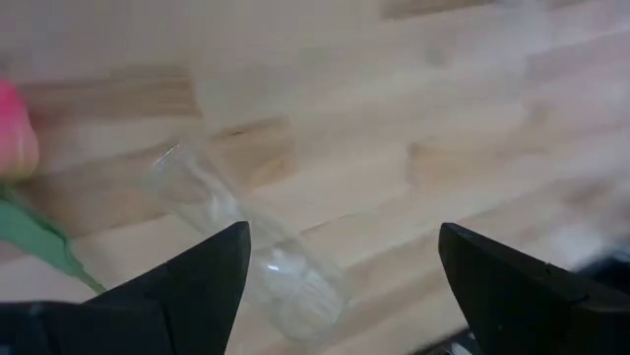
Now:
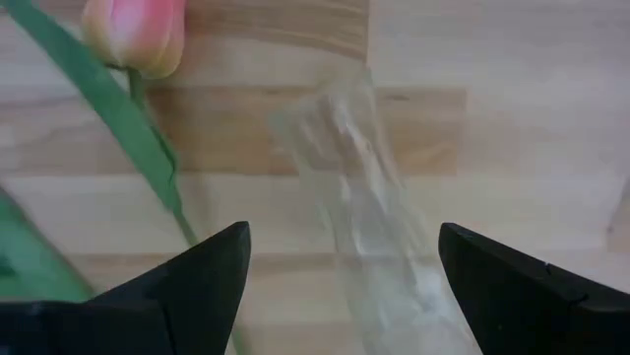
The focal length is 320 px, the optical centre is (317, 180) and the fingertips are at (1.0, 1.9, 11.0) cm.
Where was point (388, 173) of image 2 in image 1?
[236, 192]
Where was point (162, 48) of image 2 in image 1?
[20, 155]
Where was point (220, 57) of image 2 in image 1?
[75, 142]
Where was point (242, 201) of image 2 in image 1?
[134, 247]
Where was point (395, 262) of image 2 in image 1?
[264, 252]
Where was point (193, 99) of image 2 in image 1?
[61, 180]
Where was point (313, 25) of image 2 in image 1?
[149, 99]
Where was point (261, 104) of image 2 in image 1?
[124, 168]
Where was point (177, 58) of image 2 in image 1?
[36, 156]
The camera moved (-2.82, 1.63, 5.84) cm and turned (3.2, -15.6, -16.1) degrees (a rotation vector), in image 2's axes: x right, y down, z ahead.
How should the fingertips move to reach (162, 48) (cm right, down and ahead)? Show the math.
In image 1: (20, 155)
Lens distortion: small
With the camera's turn undone = (20, 155) rotated by (-3.2, 15.6, 16.1) degrees = (165, 120)
Parallax in y = 120 - 48 = 72 px
Pixels from centre = 120 - 180 = -60 px
Depth = (focal length * move down - pixels from centre * move ahead) / parallax = (320 * 1.63 - (-60) * 5.84) / 72 = (521.6 - (-350.4)) / 72 = 872 / 72 = 12.1 cm
Right of the camera = (x - centre x) * depth / focal length = (162 - 317) * 12.1 / 320 = -5.9 cm
Down from the camera = (y - centre y) * depth / focal length = (48 - 180) * 12.1 / 320 = -5.0 cm
Offset = (right, down, depth) - fingertips = (-5.9, -5.0, 12.1) - (1.0, 1.9, 11.0) = (-6.9, -6.9, 1.1) cm
Between the fingers? no
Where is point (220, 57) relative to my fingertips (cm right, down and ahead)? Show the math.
In image 1: (75, 142)
Lens distortion: small
With the camera's turn undone = (75, 142) rotated by (-3.2, 15.6, 16.1) degrees = (205, 119)
Parallax in y = 119 - 57 = 62 px
Pixels from centre = 119 - 180 = -61 px
Depth = (focal length * move down - pixels from centre * move ahead) / parallax = (320 * 1.63 - (-61) * 5.84) / 62 = (521.6 - (-356.24)) / 62 = 877.84 / 62 = 14.2 cm
Right of the camera = (x - centre x) * depth / focal length = (220 - 317) * 14.2 / 320 = -4.3 cm
Down from the camera = (y - centre y) * depth / focal length = (57 - 180) * 14.2 / 320 = -5.5 cm
Offset = (right, down, depth) - fingertips = (-4.3, -5.5, 14.2) - (1.0, 1.9, 11.0) = (-5.3, -7.4, 3.2) cm
Between the fingers? no
